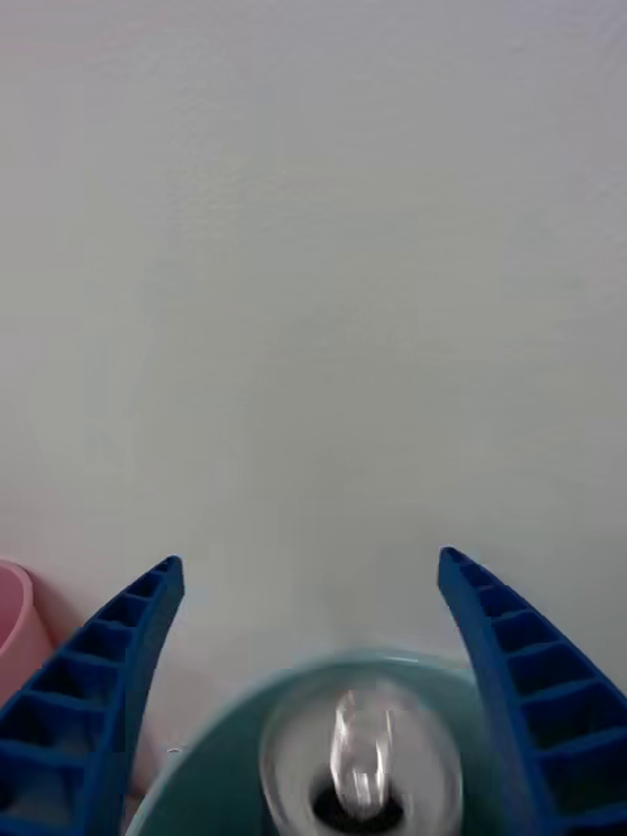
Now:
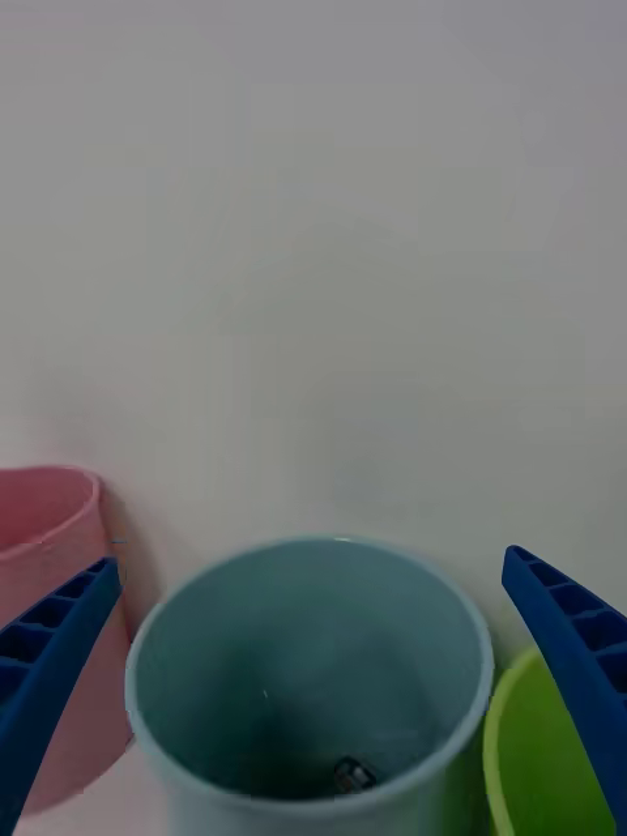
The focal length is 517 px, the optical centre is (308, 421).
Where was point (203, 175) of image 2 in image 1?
[106, 157]
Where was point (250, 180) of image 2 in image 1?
[181, 159]
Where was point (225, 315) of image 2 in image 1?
[170, 363]
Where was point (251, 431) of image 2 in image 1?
[228, 517]
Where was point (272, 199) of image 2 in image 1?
[220, 186]
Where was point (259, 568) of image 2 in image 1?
[265, 712]
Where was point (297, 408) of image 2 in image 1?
[291, 486]
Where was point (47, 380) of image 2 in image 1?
out of view
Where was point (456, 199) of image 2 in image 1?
[535, 163]
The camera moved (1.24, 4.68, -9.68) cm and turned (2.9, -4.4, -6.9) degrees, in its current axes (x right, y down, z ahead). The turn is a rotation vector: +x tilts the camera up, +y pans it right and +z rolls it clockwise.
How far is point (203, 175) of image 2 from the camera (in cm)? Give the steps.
In image 1: (106, 157)
Lens distortion: small
With the camera's turn undone = (106, 157) rotated by (-2.9, 4.4, 6.9) degrees = (184, 176)
Parallax in x = 184 − 203 = -19 px
Pixels from centre = 184 − 308 = -124 px
Depth = (focal length × move right − pixels from centre × move ahead) / parallax = (517 × 1.24 − (-124) × (-9.68)) / (-19) = (641.08 − 1200.32) / (-19) = -559.24 / (-19) = 29.4 cm
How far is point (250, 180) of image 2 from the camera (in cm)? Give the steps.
In image 1: (181, 159)
Lens distortion: small
With the camera's turn undone = (181, 159) rotated by (-2.9, 4.4, 6.9) degrees = (254, 184)
Parallax in x = 254 − 250 = 4 px, too small to triangulate
Estimated depth ≈ 28.2 cm
